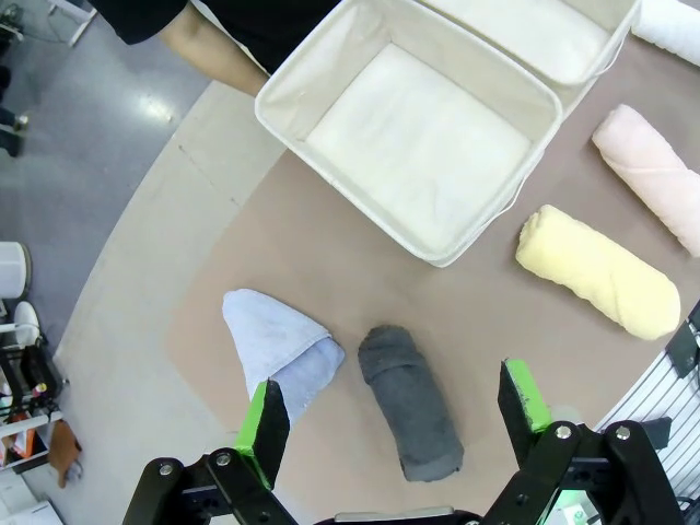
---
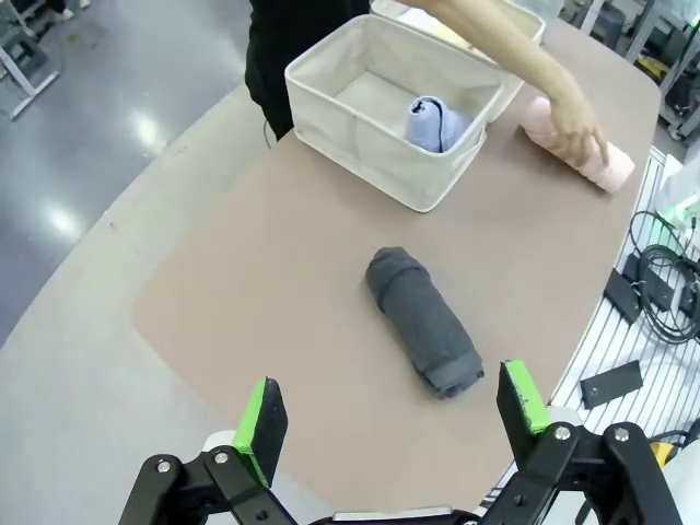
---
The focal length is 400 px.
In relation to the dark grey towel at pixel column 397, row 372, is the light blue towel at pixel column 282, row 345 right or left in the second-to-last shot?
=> left
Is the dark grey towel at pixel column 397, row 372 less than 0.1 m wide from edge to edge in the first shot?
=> yes
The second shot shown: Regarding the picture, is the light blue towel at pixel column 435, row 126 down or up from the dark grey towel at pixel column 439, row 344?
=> up
